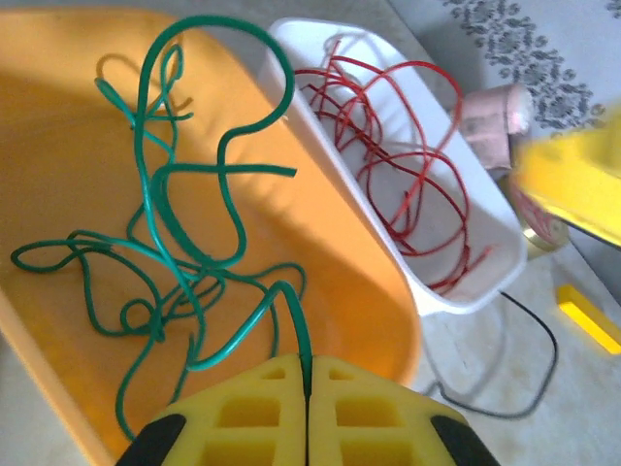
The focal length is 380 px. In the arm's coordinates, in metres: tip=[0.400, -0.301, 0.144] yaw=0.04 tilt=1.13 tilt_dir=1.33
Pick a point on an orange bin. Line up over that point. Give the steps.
Orange bin: pixel (57, 127)
Going straight down, the gripper lands at: (176, 431)
Offset right in the image ~ -0.099 m
Offset up in the image ~ 0.146 m
Image right, in the arm's axes = (cos(yaw), sin(yaw)) = (cos(0.04), sin(0.04)) = (0.999, 0.040)
Image up, in the arm's axes = (-sin(yaw), cos(yaw)) = (-0.040, 0.999)
Move = offset right * image right + offset up * image up = -0.099 * (0.999, 0.040) + 0.146 * (-0.040, 0.999) = (-0.105, 0.142) m
Goal = tip + move = (0.400, -0.301) + (-0.105, 0.142) = (0.295, -0.159) m
Length of the move = sqrt((-0.105)**2 + 0.142**2) = 0.177 m
Already lined up (within 0.02 m)? 0.177 >= 0.02, so no
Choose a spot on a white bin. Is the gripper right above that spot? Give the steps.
White bin: pixel (505, 232)
Going straight down, the gripper lands at: (176, 431)
Offset right in the image ~ 0.222 m
Offset up in the image ~ 0.156 m
Image right, in the arm's axes = (cos(yaw), sin(yaw)) = (cos(0.04), sin(0.04)) = (0.999, 0.040)
Image up, in the arm's axes = (-sin(yaw), cos(yaw)) = (-0.040, 0.999)
Move = offset right * image right + offset up * image up = 0.222 * (0.999, 0.040) + 0.156 * (-0.040, 0.999) = (0.216, 0.165) m
Goal = tip + move = (0.400, -0.301) + (0.216, 0.165) = (0.616, -0.136) m
Length of the move = sqrt(0.216**2 + 0.165**2) = 0.272 m
Lined up (within 0.02 m)? 0.272 >= 0.02, so no
